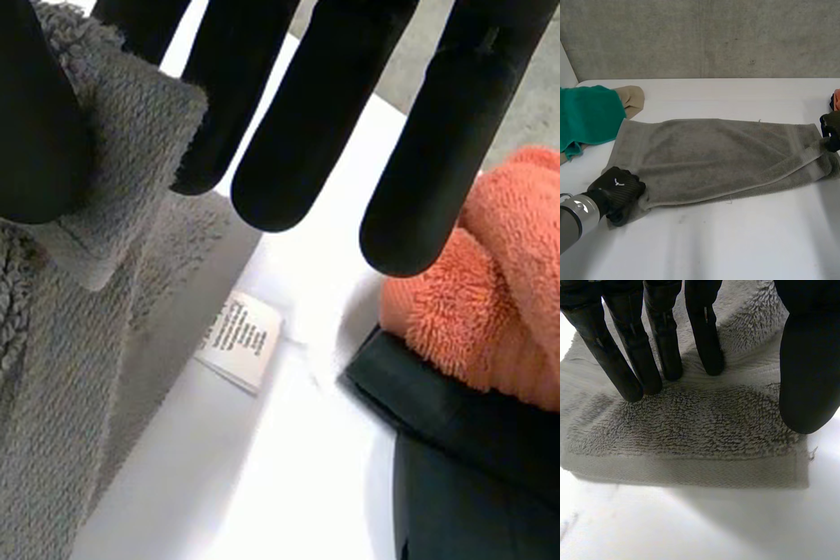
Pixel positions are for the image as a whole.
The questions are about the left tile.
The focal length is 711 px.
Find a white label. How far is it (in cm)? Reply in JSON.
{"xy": [235, 343], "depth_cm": 24.9}
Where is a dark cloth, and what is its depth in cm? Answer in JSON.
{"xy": [510, 544], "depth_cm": 21.3}
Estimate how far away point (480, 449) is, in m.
0.23
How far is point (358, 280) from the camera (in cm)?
32.7
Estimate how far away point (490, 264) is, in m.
0.23
